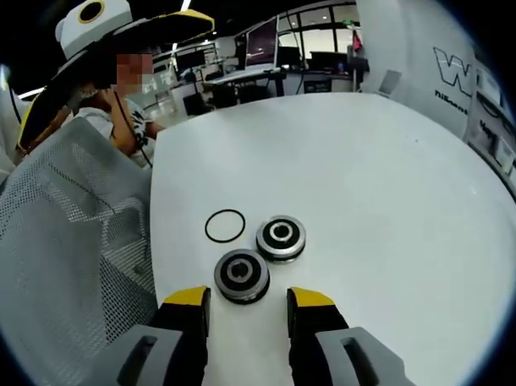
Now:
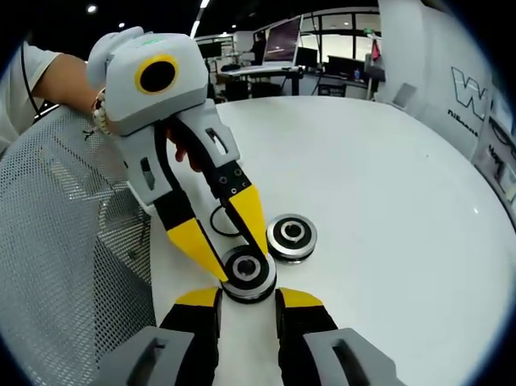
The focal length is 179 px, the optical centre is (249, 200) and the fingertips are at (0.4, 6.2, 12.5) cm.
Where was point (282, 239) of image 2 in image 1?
[272, 240]
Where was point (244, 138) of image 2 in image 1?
[233, 146]
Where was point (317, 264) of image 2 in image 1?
[309, 261]
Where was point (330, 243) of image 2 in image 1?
[321, 239]
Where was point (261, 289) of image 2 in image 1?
[255, 289]
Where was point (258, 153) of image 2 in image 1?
[246, 159]
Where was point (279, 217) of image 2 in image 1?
[268, 220]
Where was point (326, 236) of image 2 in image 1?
[315, 233]
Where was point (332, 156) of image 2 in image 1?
[318, 154]
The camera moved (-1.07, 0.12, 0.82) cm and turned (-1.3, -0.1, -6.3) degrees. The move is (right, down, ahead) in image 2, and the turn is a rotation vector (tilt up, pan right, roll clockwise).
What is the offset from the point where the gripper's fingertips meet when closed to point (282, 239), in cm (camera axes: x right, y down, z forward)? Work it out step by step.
In image 1: (272, 240)
Lens distortion: too large to triangulate
Depth by eye ~ 13.5 cm
Right of the camera = (x - centre x) * depth / focal length = (282 - 249) * 13.5 / 179 = 2.5 cm
Down from the camera = (y - centre y) * depth / focal length = (239 - 200) * 13.5 / 179 = 2.9 cm
Offset = (right, down, depth) - fingertips = (2.5, 2.9, 13.5) - (0.4, 6.2, 12.5) = (2.1, -3.3, 1.0) cm
Is that point where the fingertips would close? no
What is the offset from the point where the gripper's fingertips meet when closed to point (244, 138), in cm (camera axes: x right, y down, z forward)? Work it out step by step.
In image 1: (233, 146)
Lens distortion: small
Corrected for the turn = (233, 146) rotated by (1.3, 0.1, 6.3) degrees = (239, 140)
Disparity in x = 239 - 244 = -5 px, too small to triangulate
Depth by eye ~ 30.5 cm
Right of the camera ~ -0.8 cm
Down from the camera ~ -11.0 cm
Offset = (right, down, depth) - fingertips = (-0.8, -11.0, 30.5) - (0.4, 6.2, 12.5) = (-1.2, -17.2, 18.0) cm
Is that point where the fingertips would close? no
